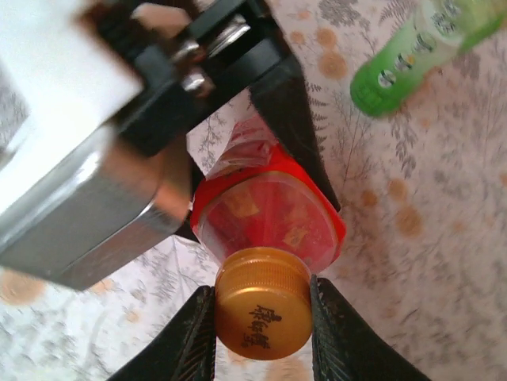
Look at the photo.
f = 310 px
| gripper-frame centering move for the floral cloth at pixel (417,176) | 19.9 centimetres right / 8.1 centimetres down |
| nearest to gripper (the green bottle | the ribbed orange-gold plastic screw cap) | the ribbed orange-gold plastic screw cap |
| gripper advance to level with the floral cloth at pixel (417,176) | 27.7 centimetres |
